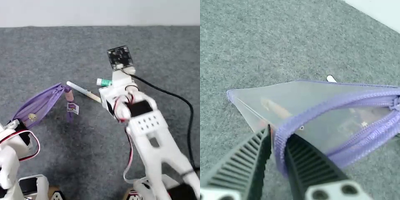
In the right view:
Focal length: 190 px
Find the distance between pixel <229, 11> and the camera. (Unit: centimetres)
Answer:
About 34 cm.
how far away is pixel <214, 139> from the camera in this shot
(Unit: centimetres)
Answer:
About 26 cm.
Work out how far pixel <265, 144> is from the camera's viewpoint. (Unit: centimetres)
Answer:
About 12 cm.
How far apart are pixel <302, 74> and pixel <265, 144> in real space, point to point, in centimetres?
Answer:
About 25 cm.
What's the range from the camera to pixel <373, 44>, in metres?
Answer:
About 0.44 m.
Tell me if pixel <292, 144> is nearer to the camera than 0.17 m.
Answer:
Yes.
